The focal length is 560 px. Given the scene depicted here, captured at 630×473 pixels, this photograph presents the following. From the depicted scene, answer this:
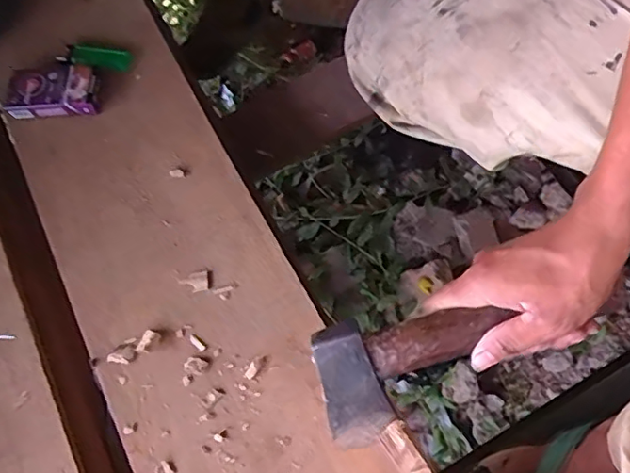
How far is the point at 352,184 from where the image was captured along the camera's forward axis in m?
1.674

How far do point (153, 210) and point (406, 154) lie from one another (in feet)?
3.734

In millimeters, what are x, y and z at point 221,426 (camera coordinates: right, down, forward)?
(-77, 158, 474)

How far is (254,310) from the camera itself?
50.9 centimetres

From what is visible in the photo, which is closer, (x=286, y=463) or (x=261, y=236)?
(x=286, y=463)

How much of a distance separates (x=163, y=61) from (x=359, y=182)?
3.396 feet

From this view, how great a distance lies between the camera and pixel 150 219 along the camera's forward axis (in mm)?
551

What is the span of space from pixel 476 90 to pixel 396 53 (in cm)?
8.7

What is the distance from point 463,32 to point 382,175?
3.791 feet

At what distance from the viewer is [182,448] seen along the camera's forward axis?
47.1 centimetres

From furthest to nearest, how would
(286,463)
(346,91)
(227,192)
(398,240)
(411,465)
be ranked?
(398,240) > (346,91) > (227,192) > (286,463) > (411,465)

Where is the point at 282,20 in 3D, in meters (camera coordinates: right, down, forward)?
(-0.109, -0.722, 1.890)

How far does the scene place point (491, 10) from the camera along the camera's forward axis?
44.3cm

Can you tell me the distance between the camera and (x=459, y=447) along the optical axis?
4.648 ft

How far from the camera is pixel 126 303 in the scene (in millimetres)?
523

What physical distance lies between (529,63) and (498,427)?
1.183 m

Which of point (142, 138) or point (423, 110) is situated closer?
point (423, 110)

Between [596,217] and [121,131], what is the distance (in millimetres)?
459

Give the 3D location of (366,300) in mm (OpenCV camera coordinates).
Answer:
(143, 175, 1541)

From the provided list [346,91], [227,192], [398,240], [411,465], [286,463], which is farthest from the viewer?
[398,240]

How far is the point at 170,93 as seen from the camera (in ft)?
2.001

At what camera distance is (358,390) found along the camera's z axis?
39.6 cm
